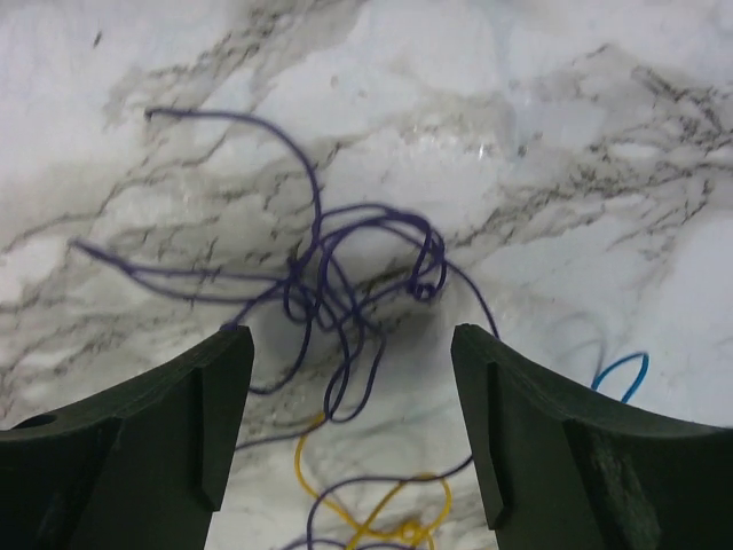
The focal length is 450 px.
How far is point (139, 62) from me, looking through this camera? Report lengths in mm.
144
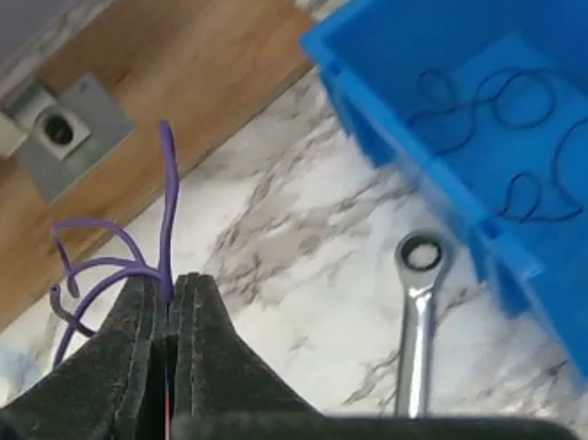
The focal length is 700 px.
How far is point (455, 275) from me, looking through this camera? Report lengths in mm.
452
